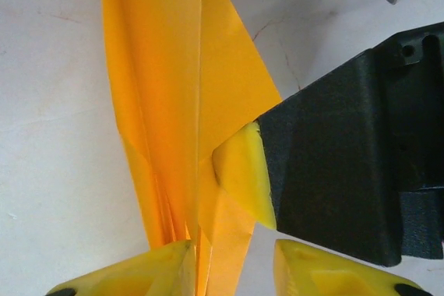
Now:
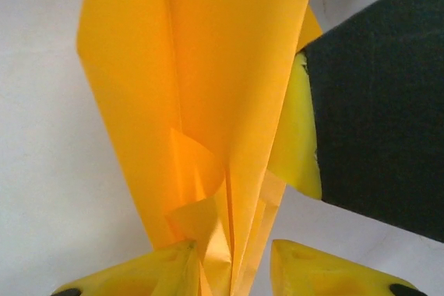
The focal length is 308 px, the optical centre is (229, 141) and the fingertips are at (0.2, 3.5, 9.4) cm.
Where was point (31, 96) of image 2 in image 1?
[44, 156]
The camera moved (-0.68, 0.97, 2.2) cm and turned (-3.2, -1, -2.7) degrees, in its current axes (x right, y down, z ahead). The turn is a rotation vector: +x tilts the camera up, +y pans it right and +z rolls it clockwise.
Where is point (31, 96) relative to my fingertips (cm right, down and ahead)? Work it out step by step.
In image 1: (44, 156)
Lens distortion: small
Without the rotation = (44, 156) rotated by (3.2, 1, 2.7) degrees = (51, 130)
Shift in y = 130 - 96 = 34 px
Pixels from centre = 130 - 141 = -11 px
Depth = (focal length * move down - pixels from centre * move ahead) / shift = (308 * 0.97 - (-11) * 2.2) / 34 = (298.76 - (-24.2)) / 34 = 322.96 / 34 = 9.5 cm
Right of the camera = (x - centre x) * depth / focal length = (31 - 229) * 9.5 / 308 = -6.1 cm
Down from the camera = (y - centre y) * depth / focal length = (96 - 141) * 9.5 / 308 = -1.4 cm
From the fingertips = (right, down, depth) - fingertips = (-6.1, -1.4, 9.5) - (0.2, 3.5, 9.4) = (-6.3, -4.9, 0.1) cm
Would closing now pinch that exact spot? no
